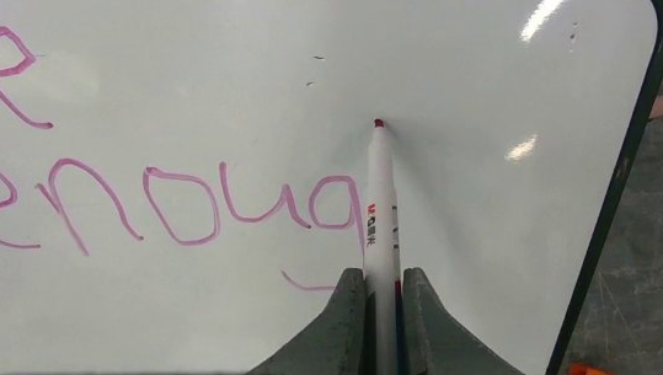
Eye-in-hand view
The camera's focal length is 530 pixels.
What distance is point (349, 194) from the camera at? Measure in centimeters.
~21.5 cm.
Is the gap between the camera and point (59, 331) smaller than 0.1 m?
No.
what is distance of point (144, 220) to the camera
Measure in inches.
~9.5 in.
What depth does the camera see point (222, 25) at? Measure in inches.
~7.3 in.
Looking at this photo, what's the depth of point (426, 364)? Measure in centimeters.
~7.9 cm.
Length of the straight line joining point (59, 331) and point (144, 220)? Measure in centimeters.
~10.2 cm.
